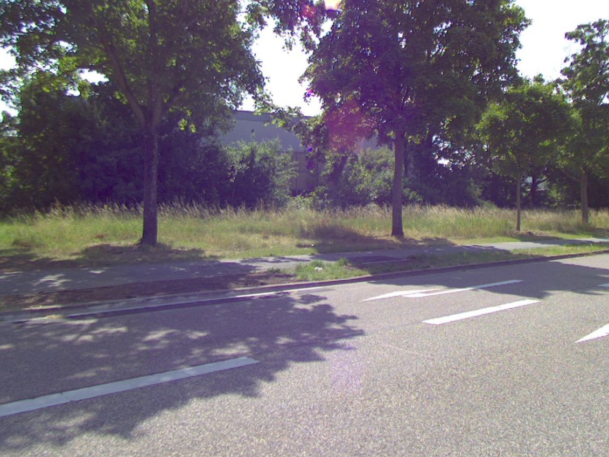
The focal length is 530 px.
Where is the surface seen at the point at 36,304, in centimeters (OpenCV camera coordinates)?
(-376, 103, 758)

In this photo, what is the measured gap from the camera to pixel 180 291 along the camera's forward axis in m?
8.96

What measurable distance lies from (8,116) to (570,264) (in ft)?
86.4

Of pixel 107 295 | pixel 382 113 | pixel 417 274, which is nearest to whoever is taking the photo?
pixel 107 295

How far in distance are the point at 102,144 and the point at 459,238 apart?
712 inches

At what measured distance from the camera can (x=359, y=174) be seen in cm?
3815

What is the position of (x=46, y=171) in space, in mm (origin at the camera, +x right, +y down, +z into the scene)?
(-12901, -2737, 26744)

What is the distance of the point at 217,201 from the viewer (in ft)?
109

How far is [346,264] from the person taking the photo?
12.9m

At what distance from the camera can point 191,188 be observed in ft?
106

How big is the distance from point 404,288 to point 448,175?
33.3 m

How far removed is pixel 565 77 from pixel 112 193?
2995cm

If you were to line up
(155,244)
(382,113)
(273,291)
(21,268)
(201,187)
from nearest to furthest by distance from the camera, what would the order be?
(273,291) → (21,268) → (155,244) → (382,113) → (201,187)

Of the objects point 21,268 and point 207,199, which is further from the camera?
point 207,199

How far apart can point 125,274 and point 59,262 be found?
8.53 feet

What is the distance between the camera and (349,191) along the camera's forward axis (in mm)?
38186

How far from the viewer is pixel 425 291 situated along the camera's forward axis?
9934mm

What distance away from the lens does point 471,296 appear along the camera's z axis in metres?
9.53

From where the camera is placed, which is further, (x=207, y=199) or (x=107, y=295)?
(x=207, y=199)

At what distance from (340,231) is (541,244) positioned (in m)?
7.95

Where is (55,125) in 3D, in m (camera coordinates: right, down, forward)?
(-12.44, -4.96, 26.57)

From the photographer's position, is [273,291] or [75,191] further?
[75,191]

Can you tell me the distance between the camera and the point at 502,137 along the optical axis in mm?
27580
